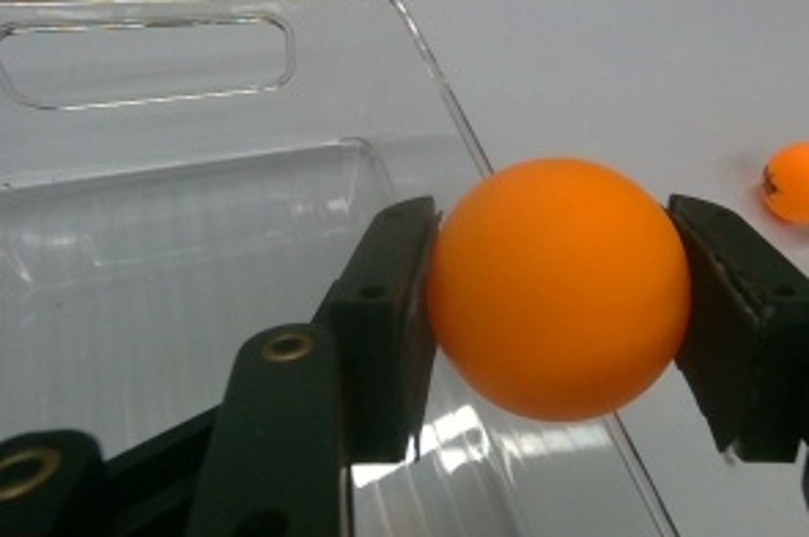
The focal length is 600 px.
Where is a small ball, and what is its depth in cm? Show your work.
Pixel: (807, 184)
Opposite edges: (807, 143), (807, 226)
Size in the image = 226 - 143 = 83 px
Real size ≈ 3.9 cm
Depth = focal length · real size / size in the image = 600 · 3.9 / 83 = 28.2 cm
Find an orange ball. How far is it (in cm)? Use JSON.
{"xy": [558, 289], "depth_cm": 6.9}
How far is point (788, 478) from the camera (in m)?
0.218
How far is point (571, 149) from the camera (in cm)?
29.5
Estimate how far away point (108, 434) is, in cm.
17.5
